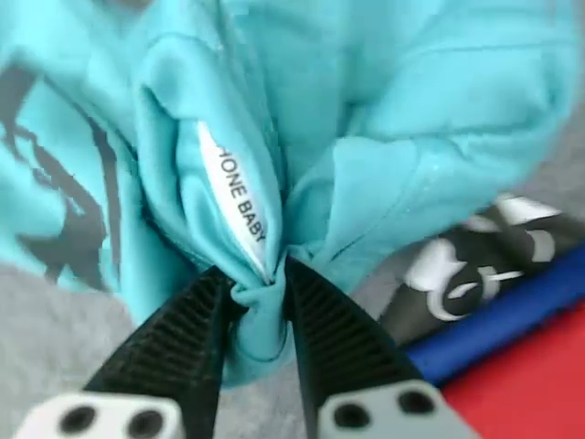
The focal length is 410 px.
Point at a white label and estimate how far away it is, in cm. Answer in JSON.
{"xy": [242, 212], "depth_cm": 12.4}
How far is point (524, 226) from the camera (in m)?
0.15
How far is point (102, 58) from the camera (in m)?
0.13
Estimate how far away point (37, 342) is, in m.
0.19
